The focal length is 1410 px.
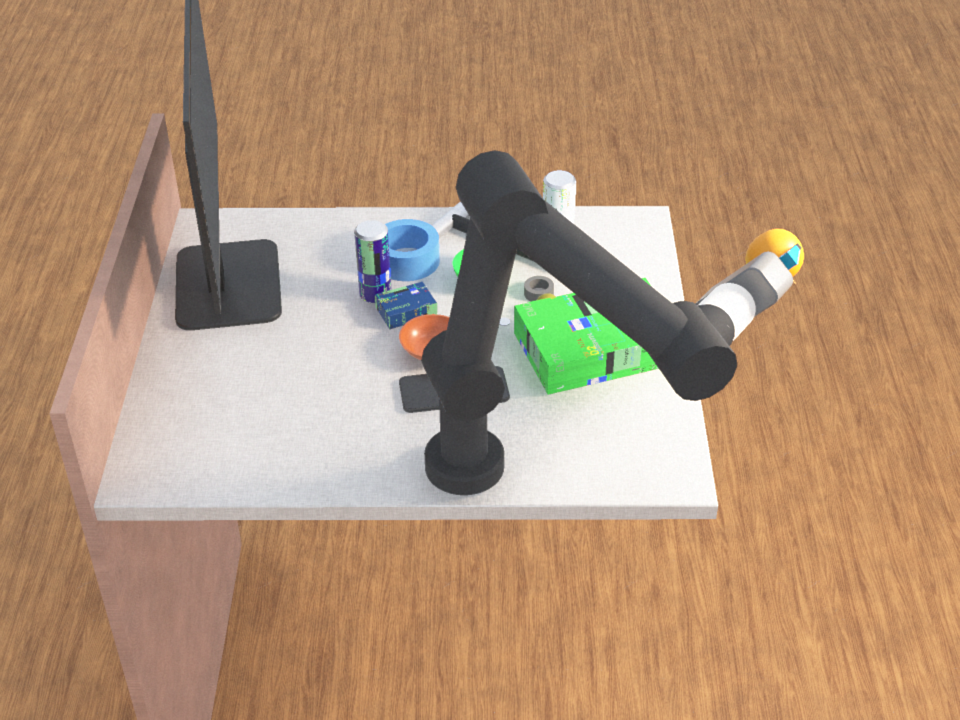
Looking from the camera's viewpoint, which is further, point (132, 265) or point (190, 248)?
point (190, 248)

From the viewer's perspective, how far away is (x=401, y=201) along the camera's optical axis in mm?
4102

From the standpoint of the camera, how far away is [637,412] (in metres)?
2.098

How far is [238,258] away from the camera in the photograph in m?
2.378

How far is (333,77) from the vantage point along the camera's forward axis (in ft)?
15.232

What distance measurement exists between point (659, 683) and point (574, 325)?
0.986 metres

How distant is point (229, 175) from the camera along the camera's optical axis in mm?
4212

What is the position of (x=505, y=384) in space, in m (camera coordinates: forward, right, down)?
(2.135, 0.039, 0.037)

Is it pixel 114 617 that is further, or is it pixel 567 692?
pixel 567 692

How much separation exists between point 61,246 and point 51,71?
100.9 centimetres

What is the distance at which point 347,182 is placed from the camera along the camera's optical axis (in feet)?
13.709

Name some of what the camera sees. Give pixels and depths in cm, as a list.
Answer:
- can (372, 259): 223.4 cm

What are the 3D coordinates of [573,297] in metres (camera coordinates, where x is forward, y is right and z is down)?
(2.213, 0.146, -0.098)

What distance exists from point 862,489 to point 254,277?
1585 mm

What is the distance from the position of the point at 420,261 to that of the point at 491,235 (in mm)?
631

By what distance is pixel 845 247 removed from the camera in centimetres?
391.4

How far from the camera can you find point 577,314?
2.181 meters

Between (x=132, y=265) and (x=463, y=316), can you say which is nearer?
(x=463, y=316)
